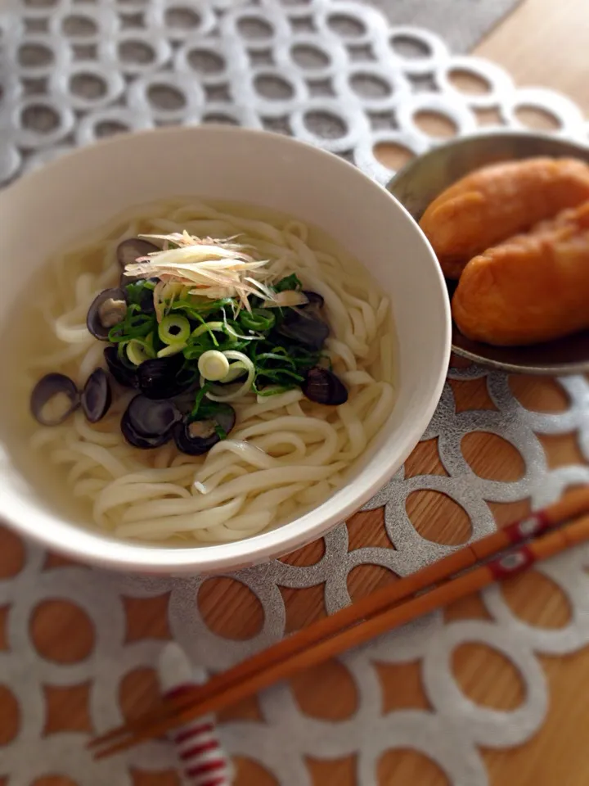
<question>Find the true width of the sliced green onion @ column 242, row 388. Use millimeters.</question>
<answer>around 17 millimeters</answer>
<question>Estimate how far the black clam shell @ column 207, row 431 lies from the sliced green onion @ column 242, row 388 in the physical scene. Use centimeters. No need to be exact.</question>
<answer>around 2 centimeters</answer>
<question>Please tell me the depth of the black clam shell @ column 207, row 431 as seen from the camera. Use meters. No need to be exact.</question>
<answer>around 0.31 meters</answer>
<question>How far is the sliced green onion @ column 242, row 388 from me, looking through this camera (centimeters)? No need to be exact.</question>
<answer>around 31 centimeters</answer>
